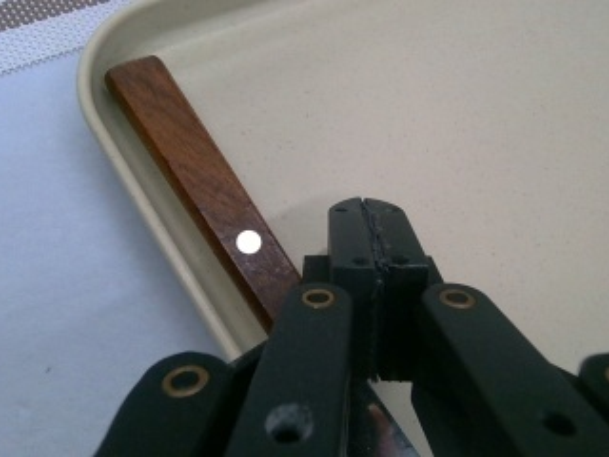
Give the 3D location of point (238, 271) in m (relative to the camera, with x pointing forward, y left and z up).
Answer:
(0.095, 0.015, -0.010)

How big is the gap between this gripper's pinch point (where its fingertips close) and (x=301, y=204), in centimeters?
2.1

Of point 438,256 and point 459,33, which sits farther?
point 459,33

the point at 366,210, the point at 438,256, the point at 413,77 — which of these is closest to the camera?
the point at 366,210

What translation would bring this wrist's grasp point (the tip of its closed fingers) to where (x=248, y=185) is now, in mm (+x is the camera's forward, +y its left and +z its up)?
(4, 30, 18)

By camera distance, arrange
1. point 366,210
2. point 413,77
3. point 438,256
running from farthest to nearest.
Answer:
point 413,77 → point 438,256 → point 366,210

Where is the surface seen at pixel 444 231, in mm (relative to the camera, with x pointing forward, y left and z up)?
(121, -41, -1)

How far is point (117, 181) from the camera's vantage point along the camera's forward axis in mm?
112

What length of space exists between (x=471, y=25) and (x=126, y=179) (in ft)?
0.456

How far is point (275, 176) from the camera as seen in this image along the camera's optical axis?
0.390ft

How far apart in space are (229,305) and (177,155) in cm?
3.9

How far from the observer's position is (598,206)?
0.438 feet

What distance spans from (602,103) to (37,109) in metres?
0.192

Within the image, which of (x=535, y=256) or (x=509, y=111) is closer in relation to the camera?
(x=535, y=256)

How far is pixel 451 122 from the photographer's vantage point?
0.137m

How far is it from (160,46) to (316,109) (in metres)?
0.051

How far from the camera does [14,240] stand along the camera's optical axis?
102 millimetres

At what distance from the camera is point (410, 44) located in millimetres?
147

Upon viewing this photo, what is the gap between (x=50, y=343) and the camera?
95mm

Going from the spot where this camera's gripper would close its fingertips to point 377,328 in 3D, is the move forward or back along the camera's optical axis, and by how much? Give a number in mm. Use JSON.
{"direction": "back", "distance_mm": 34}

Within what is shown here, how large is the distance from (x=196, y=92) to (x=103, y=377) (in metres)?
0.082

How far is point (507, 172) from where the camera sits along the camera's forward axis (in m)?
0.132

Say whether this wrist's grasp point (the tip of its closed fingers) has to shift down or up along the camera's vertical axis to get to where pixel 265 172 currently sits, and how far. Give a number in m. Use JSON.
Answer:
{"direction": "up", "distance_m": 0.022}

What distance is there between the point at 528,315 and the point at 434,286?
59 millimetres

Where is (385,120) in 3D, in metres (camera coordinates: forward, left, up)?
(0.132, -0.026, 0.035)

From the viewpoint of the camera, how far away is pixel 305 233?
114 mm

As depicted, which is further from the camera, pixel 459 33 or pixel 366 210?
pixel 459 33
